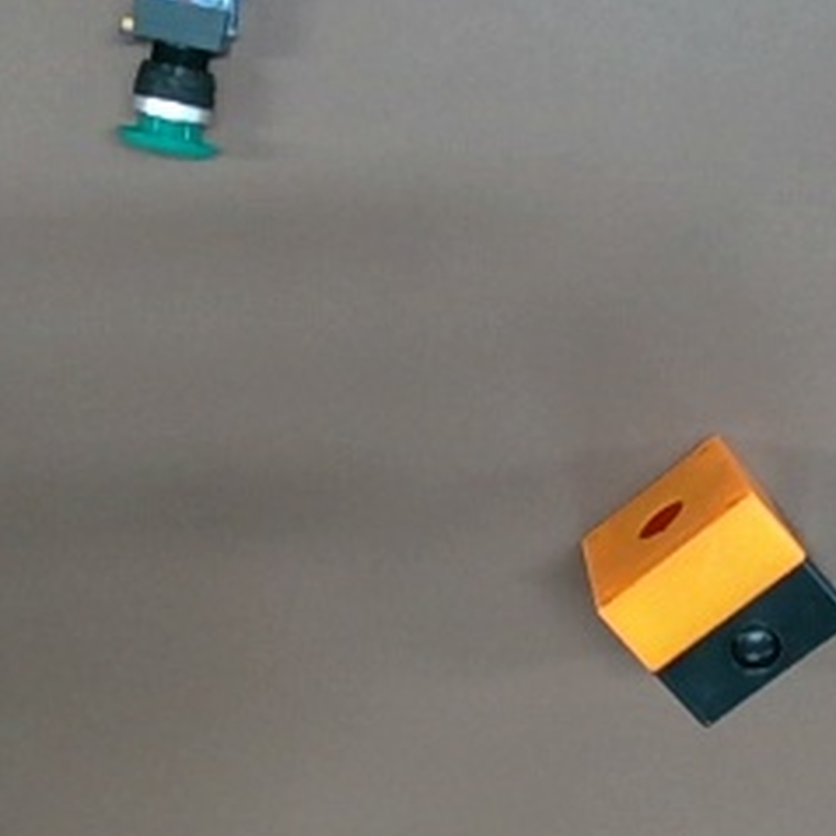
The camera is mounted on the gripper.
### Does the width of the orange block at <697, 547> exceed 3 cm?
yes

